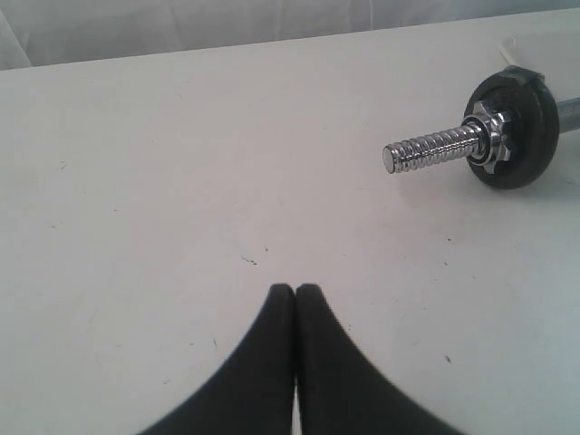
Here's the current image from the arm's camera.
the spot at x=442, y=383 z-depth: 25 centimetres
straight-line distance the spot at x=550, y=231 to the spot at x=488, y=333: 11 centimetres
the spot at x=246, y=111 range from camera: 53 centimetres
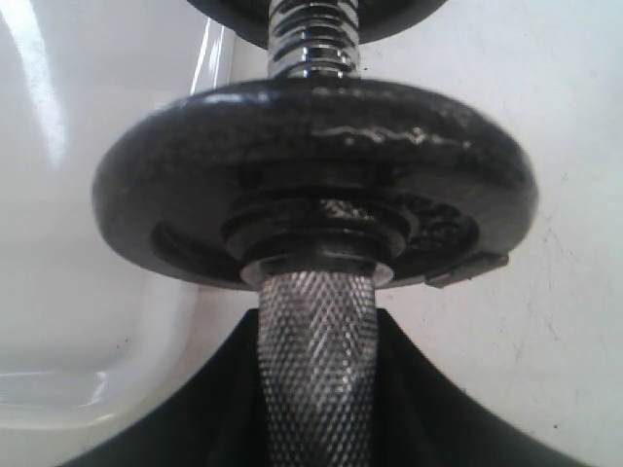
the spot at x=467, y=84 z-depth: 26 centimetres
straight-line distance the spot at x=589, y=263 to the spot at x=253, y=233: 18 centimetres
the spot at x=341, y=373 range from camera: 8 centimetres
